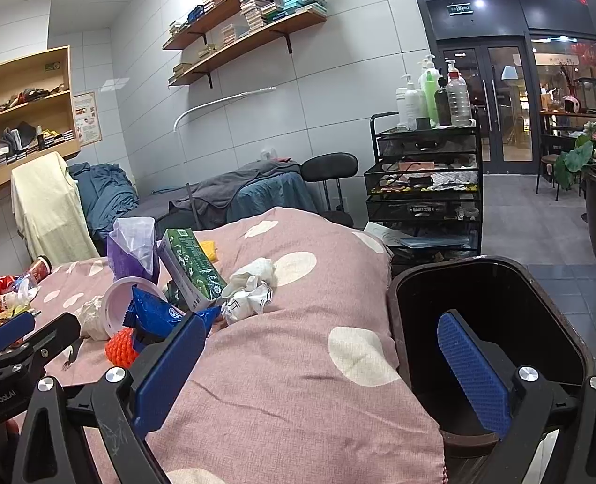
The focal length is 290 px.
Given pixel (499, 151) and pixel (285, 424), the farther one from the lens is pixel (499, 151).
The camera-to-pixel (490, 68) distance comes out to 9.4 ft.
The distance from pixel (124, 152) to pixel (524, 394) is 11.6 ft.
